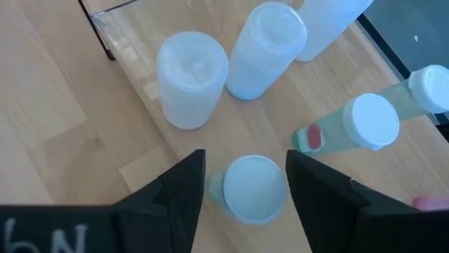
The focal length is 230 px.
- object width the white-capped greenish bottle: 2.7 cm.
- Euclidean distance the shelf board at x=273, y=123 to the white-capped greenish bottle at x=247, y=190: 8.4 cm.
